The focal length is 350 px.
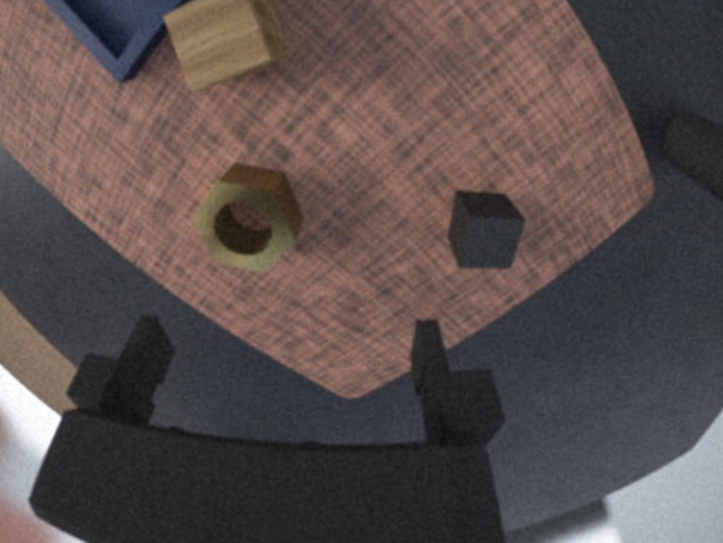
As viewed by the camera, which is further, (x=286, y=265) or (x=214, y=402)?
(x=214, y=402)

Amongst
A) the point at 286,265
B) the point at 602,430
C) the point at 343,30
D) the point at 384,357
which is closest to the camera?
the point at 343,30

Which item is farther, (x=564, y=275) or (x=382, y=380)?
(x=382, y=380)

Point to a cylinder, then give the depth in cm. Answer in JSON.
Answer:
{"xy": [720, 174], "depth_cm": 8.9}

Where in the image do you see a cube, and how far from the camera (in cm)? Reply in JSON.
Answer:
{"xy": [485, 230], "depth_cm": 12.7}

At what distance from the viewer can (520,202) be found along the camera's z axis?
0.145 m

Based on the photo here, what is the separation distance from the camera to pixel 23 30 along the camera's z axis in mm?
81

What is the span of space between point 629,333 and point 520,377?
0.095 meters

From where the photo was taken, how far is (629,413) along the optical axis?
305 mm

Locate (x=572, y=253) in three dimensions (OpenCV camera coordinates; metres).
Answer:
(0.113, -0.008, 0.162)

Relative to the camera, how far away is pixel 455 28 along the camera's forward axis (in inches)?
4.00

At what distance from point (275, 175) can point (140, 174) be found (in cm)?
7.0

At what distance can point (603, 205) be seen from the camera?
5.69 inches

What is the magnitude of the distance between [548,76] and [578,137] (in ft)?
0.103

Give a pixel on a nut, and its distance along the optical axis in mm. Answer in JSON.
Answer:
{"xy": [240, 237], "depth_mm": 147}

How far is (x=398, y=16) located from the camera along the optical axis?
100 millimetres

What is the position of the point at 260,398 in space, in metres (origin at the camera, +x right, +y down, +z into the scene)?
(-0.077, 0.099, 0.249)

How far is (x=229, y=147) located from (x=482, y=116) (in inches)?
4.10

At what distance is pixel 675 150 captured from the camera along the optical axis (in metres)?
0.116

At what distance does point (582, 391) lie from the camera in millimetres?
256
